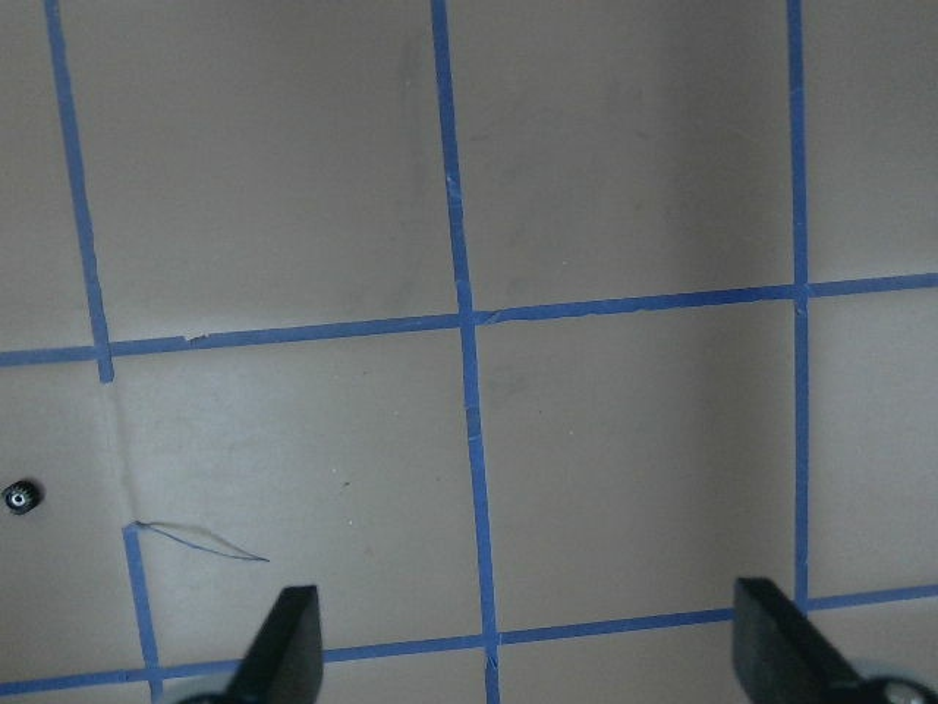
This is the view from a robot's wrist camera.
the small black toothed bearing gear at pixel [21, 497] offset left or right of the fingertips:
left: 32.1 centimetres
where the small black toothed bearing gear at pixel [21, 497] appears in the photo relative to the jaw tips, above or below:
above
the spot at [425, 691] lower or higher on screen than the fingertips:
lower
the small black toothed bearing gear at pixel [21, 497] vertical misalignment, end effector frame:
down: 7.5 centimetres
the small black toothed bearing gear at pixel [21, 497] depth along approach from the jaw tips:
29.6 centimetres
